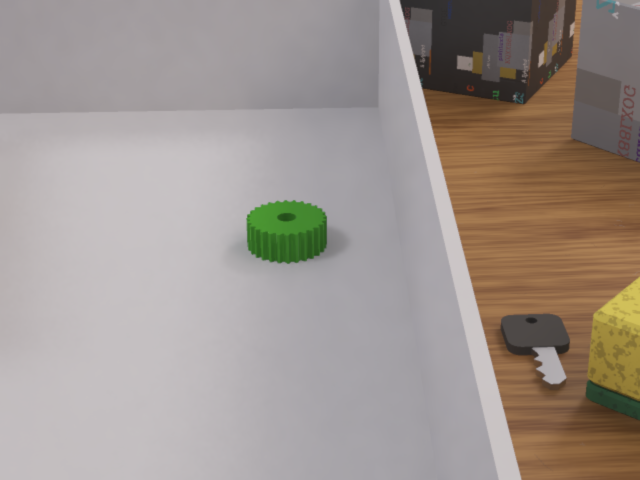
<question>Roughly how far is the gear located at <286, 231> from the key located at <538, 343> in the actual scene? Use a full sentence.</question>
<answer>The real-world distance between the gear located at <286, 231> and the key located at <538, 343> is approximately 10.4 centimetres.</answer>
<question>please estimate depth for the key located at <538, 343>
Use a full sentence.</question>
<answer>Along the camera's viewing axis, the key located at <538, 343> is 40.7 centimetres out.</answer>
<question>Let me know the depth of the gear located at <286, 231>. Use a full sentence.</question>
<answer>The camera sees the gear located at <286, 231> at a depth of 45.7 centimetres.</answer>
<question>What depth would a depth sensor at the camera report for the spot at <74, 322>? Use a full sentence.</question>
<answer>Looking through the camera, the spot at <74, 322> is about 42.3 centimetres away.</answer>
